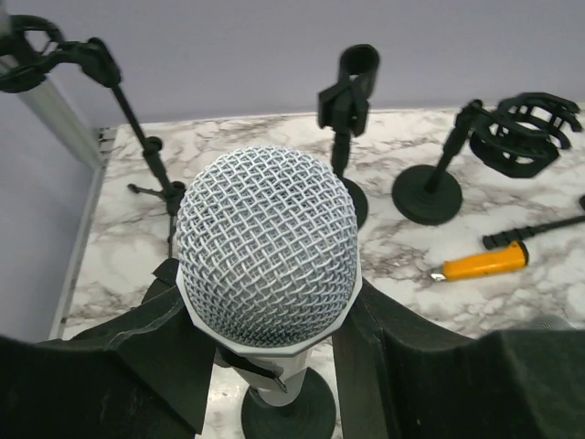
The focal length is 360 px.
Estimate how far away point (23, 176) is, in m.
0.480
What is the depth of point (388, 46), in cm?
56.6
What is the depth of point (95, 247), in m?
0.535
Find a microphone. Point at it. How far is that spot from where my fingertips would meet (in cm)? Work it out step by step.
Where the fingertips would meet: at (279, 269), depth ≈ 14.9 cm
Microphone: at (265, 248), depth ≈ 8.3 cm
Forward = object depth − fingertip depth = 8.3 − 14.9 = -6.6 cm
Right of the fingertips ≈ 0.0 cm
Down from the fingertips ≈ -1.3 cm
Total distance = √(forward² + right² + down²) = √((-6.6)² + 0.0² + (-1.3)²) = 6.7 cm
